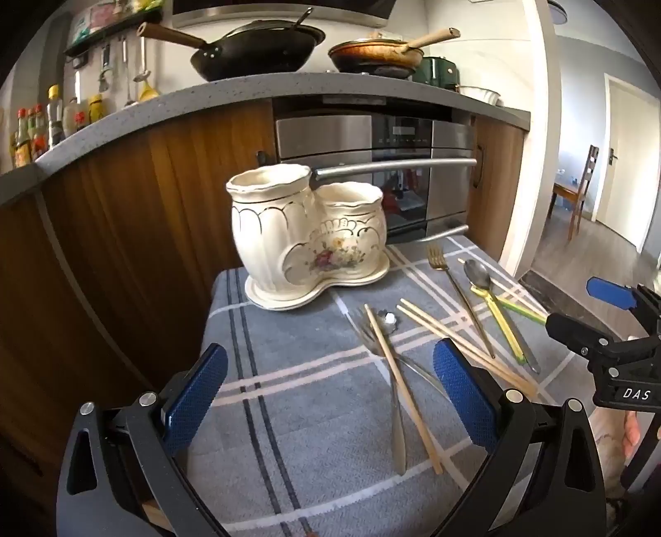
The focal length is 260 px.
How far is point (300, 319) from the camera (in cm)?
27.8
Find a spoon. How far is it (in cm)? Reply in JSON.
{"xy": [476, 271], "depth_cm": 29.1}
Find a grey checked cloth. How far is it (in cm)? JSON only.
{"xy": [290, 450], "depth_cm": 15.9}
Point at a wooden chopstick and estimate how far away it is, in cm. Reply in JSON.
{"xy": [416, 416], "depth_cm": 17.6}
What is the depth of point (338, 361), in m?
0.231
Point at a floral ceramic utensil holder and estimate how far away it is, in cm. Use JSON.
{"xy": [301, 241], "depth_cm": 23.4}
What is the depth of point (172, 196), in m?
0.350
